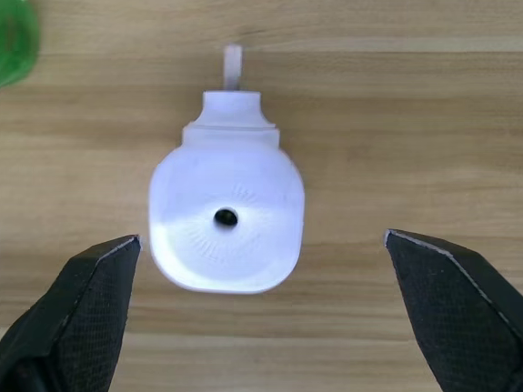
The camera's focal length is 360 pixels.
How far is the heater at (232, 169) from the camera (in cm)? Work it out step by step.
Physical size ≈ 4.7 cm
Edges: (155, 169), (296, 169)
Size in the image = 296 - 155 = 141 px
Depth = focal length · physical size / size in the image = 360 · 4.7 / 141 = 12.0 cm
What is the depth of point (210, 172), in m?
0.11
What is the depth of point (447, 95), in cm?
14.2
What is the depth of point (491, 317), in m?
0.06
